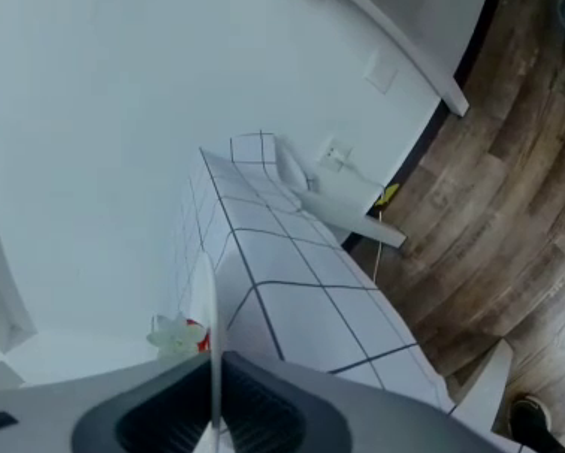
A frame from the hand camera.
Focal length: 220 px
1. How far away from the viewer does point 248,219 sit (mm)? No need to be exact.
It's 232mm away.
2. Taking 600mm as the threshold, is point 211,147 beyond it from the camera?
no
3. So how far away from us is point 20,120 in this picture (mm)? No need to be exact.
Approximately 257mm.
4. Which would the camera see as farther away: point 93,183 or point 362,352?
I'd go with point 93,183.
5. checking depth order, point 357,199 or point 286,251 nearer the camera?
Point 286,251 is closer.
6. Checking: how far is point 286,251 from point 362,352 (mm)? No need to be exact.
Estimated: 103mm.
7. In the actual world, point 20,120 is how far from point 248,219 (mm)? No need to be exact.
Somewhere around 575mm.
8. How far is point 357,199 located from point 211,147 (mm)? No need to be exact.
Straight line: 543mm.
